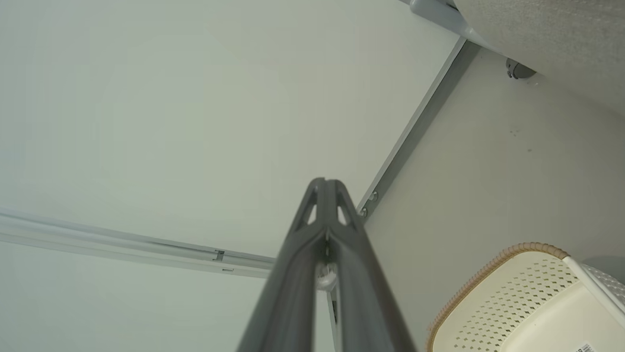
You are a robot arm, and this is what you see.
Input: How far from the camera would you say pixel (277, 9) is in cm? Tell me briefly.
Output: Approximately 63 cm.
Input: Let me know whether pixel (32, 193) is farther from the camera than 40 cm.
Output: yes
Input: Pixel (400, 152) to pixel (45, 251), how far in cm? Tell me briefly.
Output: approx 112 cm
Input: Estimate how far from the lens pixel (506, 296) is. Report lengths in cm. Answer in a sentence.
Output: I'd say 43 cm.
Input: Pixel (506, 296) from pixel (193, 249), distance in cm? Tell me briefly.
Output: Best guess: 96 cm.
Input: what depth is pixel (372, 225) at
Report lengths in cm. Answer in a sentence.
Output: Its depth is about 104 cm.
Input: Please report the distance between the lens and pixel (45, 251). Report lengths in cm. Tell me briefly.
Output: Approximately 84 cm.
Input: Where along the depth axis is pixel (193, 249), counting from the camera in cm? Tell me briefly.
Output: About 106 cm.
